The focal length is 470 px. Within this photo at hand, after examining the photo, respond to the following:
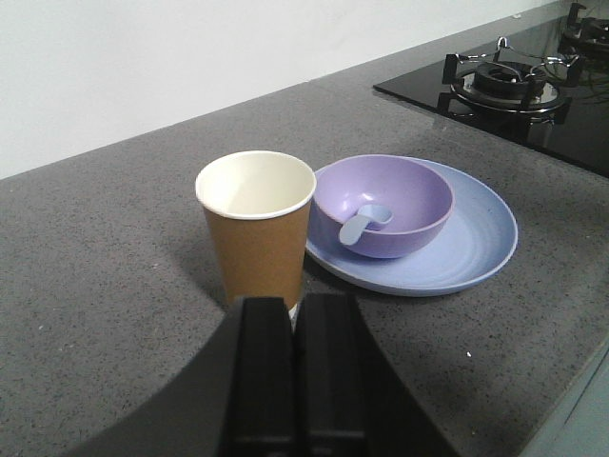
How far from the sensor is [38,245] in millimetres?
484

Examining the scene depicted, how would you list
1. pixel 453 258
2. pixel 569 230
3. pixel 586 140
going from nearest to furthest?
pixel 453 258 → pixel 569 230 → pixel 586 140

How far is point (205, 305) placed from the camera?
1.353ft

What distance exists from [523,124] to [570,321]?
0.374 meters

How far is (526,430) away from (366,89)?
0.600 meters

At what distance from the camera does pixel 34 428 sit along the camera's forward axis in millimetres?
322

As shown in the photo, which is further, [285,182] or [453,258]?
[453,258]

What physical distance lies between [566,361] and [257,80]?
593 millimetres

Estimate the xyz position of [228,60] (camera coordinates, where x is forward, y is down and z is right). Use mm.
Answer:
(723, -228, -99)

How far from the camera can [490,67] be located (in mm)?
742

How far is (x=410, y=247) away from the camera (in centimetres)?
41.7

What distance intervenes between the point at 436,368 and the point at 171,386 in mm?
319

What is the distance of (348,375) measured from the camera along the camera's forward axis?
3.30 inches

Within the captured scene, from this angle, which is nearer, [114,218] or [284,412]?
[284,412]

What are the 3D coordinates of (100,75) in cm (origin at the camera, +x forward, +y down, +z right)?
(60.7, -17.2, -24.9)

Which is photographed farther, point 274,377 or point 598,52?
point 598,52

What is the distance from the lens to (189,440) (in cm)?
6.5

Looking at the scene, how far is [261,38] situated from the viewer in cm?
74.4

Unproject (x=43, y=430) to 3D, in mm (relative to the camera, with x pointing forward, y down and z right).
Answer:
(321, 152, -171)

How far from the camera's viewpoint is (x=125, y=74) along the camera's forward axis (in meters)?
0.628

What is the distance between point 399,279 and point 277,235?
0.488 feet

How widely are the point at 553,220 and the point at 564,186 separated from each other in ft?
0.266

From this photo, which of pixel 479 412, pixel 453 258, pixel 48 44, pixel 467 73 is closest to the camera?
pixel 479 412
